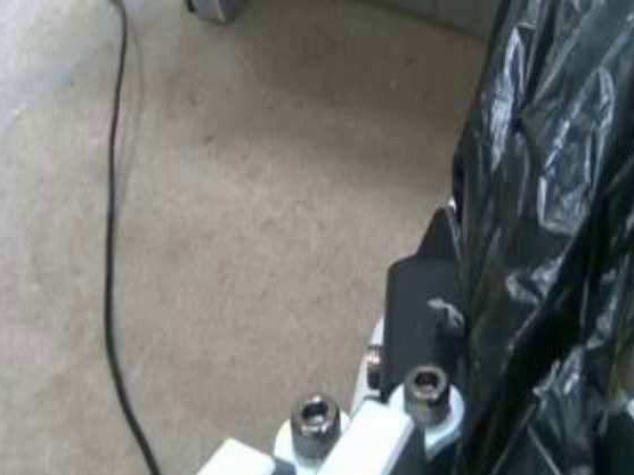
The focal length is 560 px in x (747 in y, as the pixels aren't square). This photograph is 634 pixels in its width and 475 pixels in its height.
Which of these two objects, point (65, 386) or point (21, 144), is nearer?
point (65, 386)

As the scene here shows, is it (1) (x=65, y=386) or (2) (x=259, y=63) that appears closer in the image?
(1) (x=65, y=386)

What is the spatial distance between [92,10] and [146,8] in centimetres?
8.1

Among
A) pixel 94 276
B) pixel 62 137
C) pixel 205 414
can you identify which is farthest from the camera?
pixel 62 137

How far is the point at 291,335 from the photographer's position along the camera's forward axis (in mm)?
535

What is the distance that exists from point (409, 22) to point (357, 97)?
0.138m

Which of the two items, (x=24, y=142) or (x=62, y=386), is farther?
(x=24, y=142)

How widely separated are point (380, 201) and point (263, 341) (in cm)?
16.9

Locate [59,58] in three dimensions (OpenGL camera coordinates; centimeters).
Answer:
(-34.8, 18.5, -82.6)

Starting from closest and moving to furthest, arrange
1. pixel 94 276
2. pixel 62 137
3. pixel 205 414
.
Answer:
pixel 205 414 → pixel 94 276 → pixel 62 137

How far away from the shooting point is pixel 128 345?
0.556m

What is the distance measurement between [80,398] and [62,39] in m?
0.472

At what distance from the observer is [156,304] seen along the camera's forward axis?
0.576 meters

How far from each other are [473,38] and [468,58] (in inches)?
1.43

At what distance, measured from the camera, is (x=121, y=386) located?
53.2 centimetres

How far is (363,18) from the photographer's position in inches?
30.79

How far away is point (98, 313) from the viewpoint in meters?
0.582

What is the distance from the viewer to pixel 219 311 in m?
0.562

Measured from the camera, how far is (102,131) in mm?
728

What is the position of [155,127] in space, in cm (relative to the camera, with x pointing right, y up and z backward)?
(-19.3, 10.1, -72.0)

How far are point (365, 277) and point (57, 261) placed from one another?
32.2cm

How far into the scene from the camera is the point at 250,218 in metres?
0.619

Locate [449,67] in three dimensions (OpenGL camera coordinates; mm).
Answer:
(171, 163, -705)
